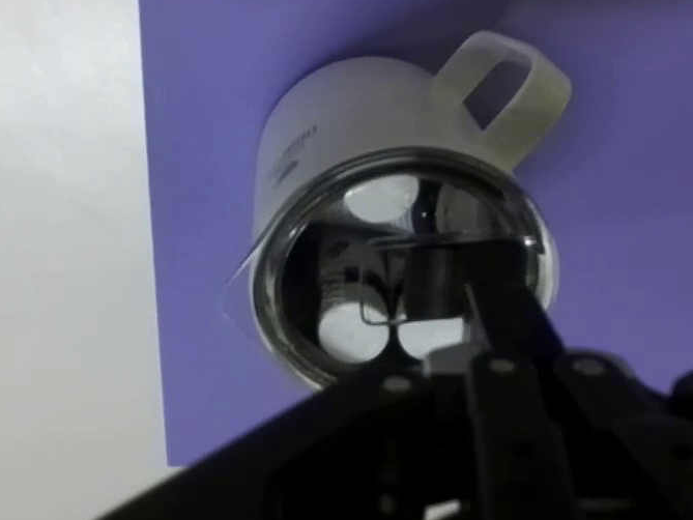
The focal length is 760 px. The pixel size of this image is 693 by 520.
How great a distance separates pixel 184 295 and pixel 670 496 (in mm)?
253

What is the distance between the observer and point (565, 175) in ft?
1.00

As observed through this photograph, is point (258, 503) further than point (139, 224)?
No

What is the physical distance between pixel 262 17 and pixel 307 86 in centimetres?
2.9

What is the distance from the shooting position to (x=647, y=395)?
0.12 m

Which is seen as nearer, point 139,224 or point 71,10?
point 71,10

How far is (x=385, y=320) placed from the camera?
22.3 centimetres

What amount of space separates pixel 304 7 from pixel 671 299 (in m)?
0.21

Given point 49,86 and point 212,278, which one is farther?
point 212,278

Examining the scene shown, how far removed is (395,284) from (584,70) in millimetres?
126

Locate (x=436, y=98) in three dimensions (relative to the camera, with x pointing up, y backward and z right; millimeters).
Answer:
(50, -235, 28)

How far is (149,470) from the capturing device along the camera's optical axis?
1.193 ft

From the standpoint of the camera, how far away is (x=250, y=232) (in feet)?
1.00

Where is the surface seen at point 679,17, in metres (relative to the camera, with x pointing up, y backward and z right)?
(0.090, -0.278, 0.124)

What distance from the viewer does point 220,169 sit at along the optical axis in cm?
29.1

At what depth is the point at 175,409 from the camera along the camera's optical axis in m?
0.35

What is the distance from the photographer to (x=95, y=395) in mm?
339

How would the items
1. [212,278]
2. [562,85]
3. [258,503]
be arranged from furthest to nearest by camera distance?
[212,278]
[562,85]
[258,503]

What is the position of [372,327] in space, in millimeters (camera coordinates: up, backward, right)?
(-20, -226, 8)

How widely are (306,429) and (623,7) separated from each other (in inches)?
9.05

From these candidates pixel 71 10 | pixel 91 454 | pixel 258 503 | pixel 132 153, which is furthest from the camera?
pixel 91 454

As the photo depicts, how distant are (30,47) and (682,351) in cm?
30.7

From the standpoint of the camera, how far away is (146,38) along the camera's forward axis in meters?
0.27
